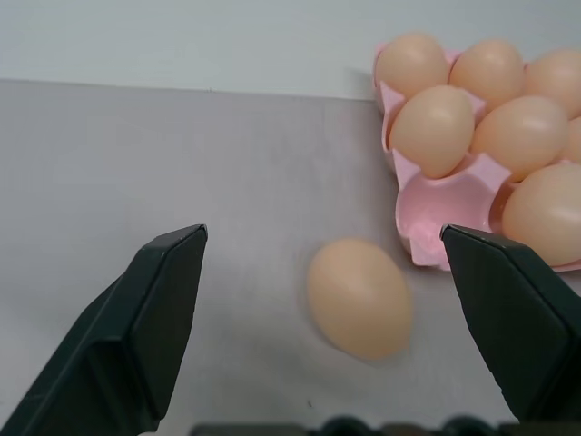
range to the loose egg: 14 cm
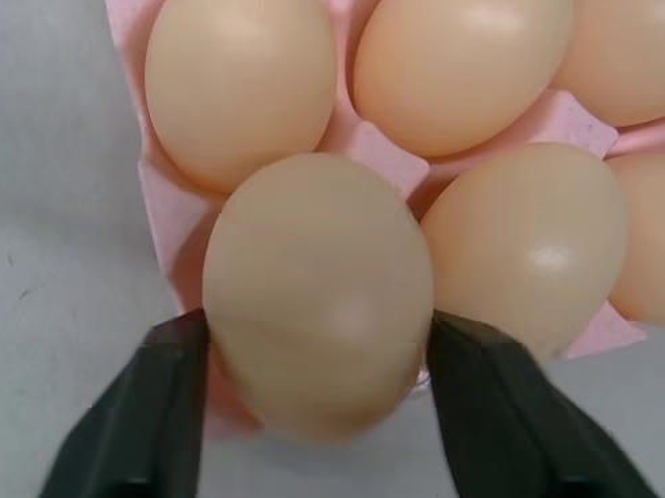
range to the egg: 8 cm
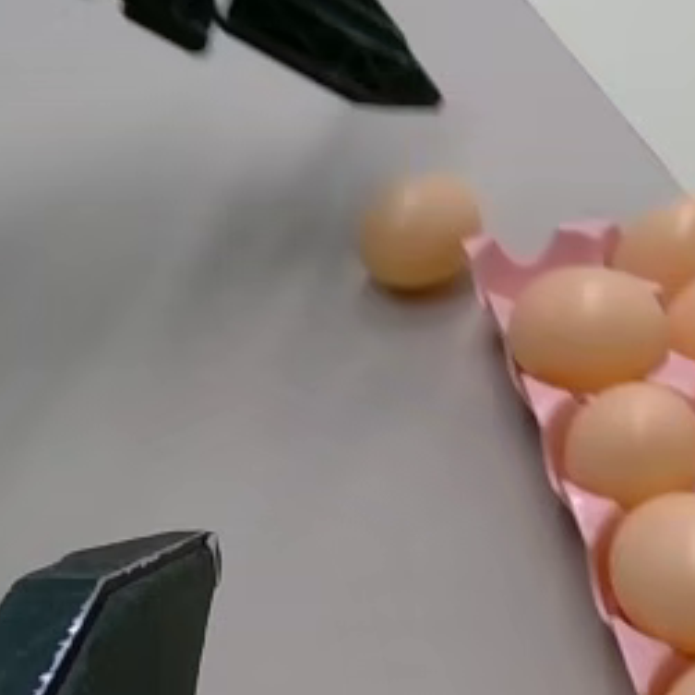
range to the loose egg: 38 cm
